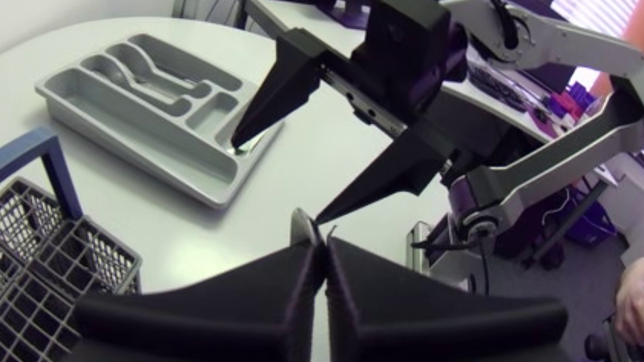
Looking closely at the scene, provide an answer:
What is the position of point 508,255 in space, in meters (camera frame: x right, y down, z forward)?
(1.040, 0.434, 1.724)

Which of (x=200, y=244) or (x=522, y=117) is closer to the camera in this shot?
(x=200, y=244)

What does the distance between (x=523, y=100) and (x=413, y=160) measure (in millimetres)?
1714

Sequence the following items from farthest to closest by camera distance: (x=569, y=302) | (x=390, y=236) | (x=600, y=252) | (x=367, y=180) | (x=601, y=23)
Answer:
(x=600, y=252) > (x=601, y=23) > (x=569, y=302) > (x=390, y=236) > (x=367, y=180)

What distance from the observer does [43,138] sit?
16.0 cm

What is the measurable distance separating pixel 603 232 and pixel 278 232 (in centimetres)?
271.5

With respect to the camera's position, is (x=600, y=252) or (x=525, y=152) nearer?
(x=525, y=152)

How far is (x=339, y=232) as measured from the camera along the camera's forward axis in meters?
0.490

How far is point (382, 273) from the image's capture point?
0.071m

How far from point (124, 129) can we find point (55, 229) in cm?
30.3

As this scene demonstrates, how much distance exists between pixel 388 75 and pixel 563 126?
186.2cm

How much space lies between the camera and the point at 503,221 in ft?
1.250

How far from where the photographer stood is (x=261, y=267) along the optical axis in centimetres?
7.7

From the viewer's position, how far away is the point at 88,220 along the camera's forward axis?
226 mm

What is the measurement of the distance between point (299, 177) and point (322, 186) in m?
0.039

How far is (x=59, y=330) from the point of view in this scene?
0.161 metres

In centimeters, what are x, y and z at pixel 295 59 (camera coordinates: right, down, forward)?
(-1.8, -8.1, 22.1)

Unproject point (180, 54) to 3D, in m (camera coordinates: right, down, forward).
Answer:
(-0.276, -0.241, 0.602)

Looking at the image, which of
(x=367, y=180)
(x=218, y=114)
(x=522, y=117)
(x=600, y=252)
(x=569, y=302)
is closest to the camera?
(x=367, y=180)

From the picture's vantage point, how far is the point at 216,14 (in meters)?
1.404

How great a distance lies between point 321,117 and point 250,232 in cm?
33.9

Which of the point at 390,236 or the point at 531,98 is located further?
the point at 531,98

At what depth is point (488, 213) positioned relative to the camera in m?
0.375
